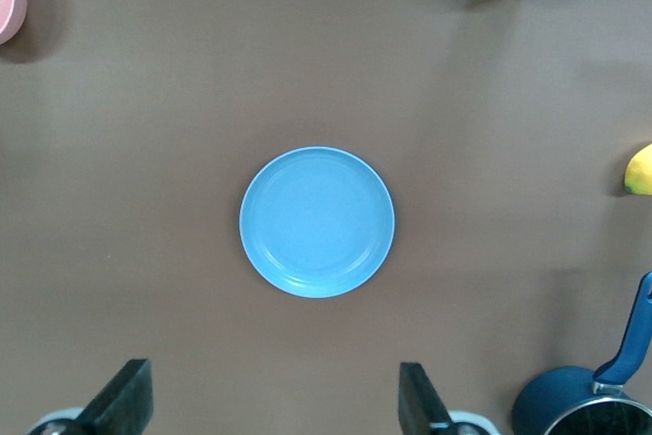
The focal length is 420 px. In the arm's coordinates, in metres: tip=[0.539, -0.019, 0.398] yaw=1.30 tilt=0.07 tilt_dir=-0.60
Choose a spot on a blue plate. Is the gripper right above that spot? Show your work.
Blue plate: at (317, 207)
Spot straight below the gripper: (302, 209)
Gap right in the picture ≈ 0.019 m
Gap up in the picture ≈ 0.003 m
Picture right, in the arm's axes = (cos(yaw), sin(yaw)) = (cos(1.30), sin(1.30)) = (0.267, 0.964)
Picture up, in the arm's axes = (-sin(yaw), cos(yaw)) = (-0.964, 0.267)
Move = gap right × picture right + gap up × picture up = 0.019 × (0.267, 0.964) + 0.003 × (-0.964, 0.267) = (0.002, 0.019) m
New position = tip + move = (0.539, -0.019) + (0.002, 0.019) = (0.541, 0.000) m
Length of the move = √(0.002² + 0.019²) = 0.019 m
Lined up (within 0.02 m)? 0.019 < 0.02, so yes
